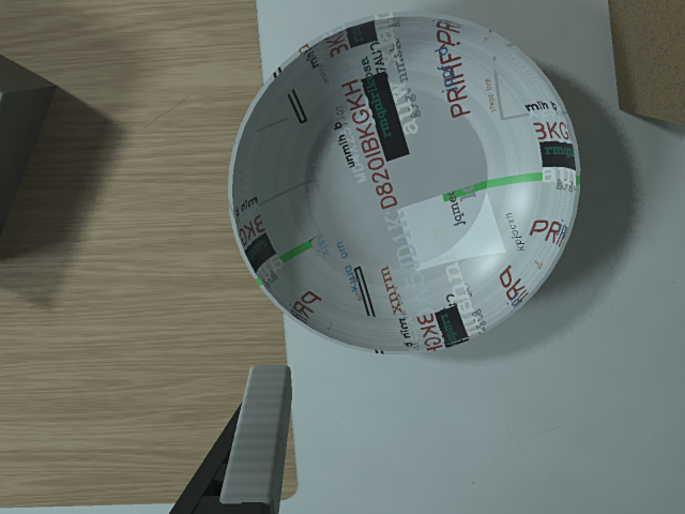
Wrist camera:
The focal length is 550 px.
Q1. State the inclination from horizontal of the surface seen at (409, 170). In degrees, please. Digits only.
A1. 0

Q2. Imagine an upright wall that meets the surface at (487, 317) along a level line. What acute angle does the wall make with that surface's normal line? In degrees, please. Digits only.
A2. 79

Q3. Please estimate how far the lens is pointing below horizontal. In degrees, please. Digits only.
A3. 69

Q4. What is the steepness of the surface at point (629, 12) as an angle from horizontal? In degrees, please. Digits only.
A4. 90

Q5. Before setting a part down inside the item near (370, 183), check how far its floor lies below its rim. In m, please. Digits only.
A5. 0.03

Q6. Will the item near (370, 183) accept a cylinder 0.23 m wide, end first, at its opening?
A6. no

